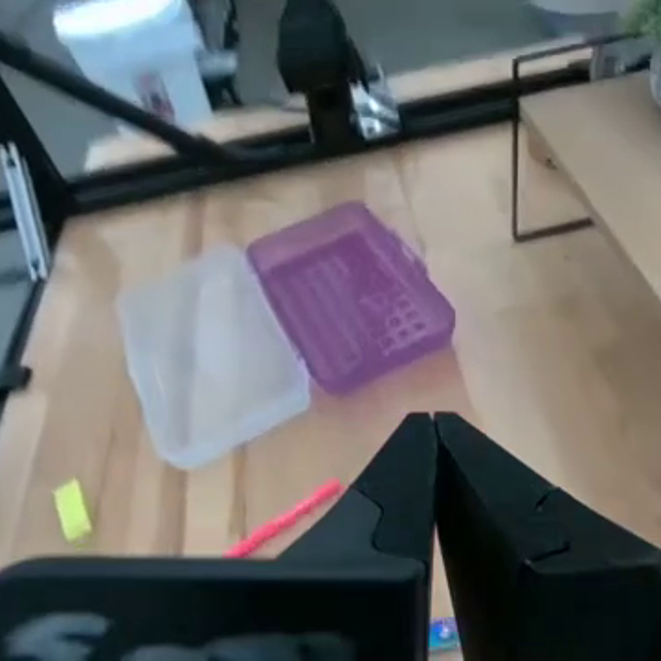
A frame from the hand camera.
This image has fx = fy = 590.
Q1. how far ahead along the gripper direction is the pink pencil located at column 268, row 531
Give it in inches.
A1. 9.9 in

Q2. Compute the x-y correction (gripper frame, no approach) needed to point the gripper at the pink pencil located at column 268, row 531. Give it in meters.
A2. 0.085 m left, 0.226 m down

